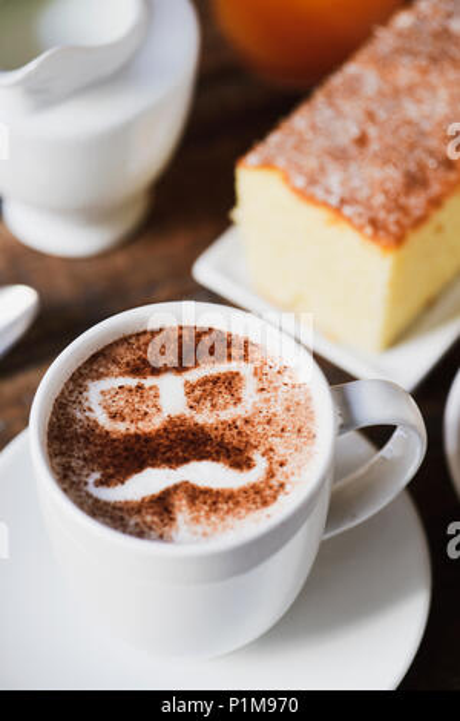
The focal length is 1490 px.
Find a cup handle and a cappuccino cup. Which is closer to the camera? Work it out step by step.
Cup handle: at (385, 460), depth ~ 45.5 cm
Cappuccino cup: at (241, 517), depth ~ 41.0 cm
Compare the depths: 41.0 < 45.5
Closer: cappuccino cup
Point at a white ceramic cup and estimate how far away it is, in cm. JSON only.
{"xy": [223, 566], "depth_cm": 40.3}
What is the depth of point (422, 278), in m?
0.569
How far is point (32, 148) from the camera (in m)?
0.538
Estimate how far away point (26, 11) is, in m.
0.572
